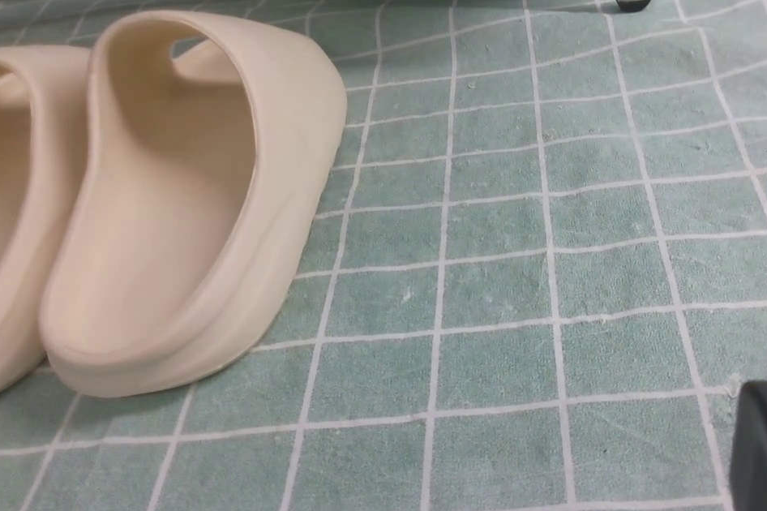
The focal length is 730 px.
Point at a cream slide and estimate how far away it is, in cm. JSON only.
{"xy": [215, 121], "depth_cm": 37.7}
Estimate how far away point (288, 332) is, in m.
0.309
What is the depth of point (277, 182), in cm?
32.2
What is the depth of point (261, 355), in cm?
30.2
